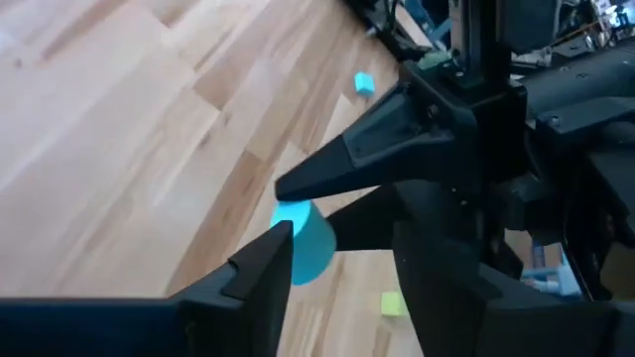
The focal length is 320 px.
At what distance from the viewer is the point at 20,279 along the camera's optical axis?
0.217 meters

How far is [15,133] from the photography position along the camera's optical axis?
237 mm

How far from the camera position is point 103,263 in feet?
0.820

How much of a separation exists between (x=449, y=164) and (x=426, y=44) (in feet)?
2.121

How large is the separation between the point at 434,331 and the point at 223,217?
276mm

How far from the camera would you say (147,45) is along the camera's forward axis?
12.68 inches

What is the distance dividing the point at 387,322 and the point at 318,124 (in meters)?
0.291

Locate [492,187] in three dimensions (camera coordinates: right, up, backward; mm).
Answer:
(81, -3, -150)

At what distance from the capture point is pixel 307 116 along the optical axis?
44.6 cm

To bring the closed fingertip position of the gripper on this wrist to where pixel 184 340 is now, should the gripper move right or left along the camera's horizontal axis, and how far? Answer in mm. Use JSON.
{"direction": "left", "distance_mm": 25}

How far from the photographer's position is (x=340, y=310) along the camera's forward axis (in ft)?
1.287

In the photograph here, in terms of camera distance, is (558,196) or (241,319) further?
(558,196)

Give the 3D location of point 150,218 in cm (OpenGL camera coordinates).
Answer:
(-14.9, -3.3, -28.1)

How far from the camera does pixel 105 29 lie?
0.982 feet

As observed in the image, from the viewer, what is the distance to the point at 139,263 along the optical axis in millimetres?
266

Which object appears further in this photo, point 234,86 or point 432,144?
point 234,86

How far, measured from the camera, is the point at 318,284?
1.253 feet

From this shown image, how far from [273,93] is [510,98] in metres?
0.325

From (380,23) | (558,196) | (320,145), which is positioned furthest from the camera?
(380,23)

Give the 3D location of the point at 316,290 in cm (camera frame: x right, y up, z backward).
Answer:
(-0.4, -12.7, -37.6)

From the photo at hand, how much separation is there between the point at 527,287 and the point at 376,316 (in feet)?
1.308

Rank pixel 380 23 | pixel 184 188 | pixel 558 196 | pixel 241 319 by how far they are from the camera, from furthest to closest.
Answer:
pixel 380 23
pixel 184 188
pixel 558 196
pixel 241 319

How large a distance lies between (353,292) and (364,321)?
0.041m

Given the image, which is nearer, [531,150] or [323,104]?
[531,150]

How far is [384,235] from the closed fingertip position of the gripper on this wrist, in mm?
70

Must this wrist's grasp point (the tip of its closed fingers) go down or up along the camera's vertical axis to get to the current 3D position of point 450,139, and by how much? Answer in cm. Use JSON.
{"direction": "up", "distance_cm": 3.7}

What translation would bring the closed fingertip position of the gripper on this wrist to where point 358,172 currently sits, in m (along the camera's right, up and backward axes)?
(0.007, 0.023, -0.028)
